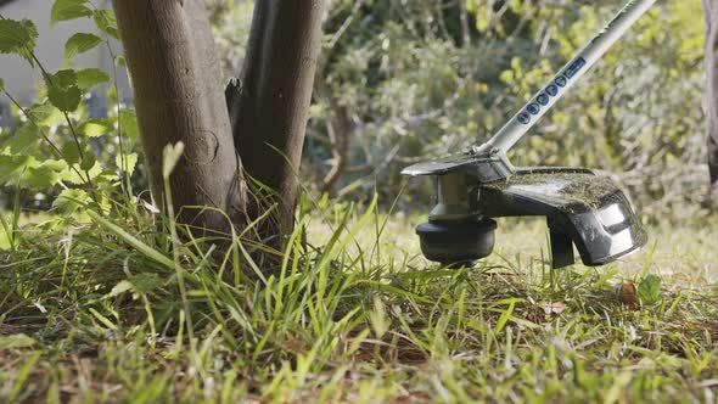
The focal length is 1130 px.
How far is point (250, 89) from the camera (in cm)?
164.4
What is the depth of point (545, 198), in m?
1.543
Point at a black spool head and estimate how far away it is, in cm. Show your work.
Pixel: (456, 241)
Edges: (420, 242), (494, 239)
Span in pixels = √((494 - 420)² + (242 - 239)²) = 74 px
True span ≈ 10.8 cm
Depth = focal length · true span / span in pixels = 1130 · 10.8 / 74 = 164.9 cm
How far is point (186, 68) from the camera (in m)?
1.491
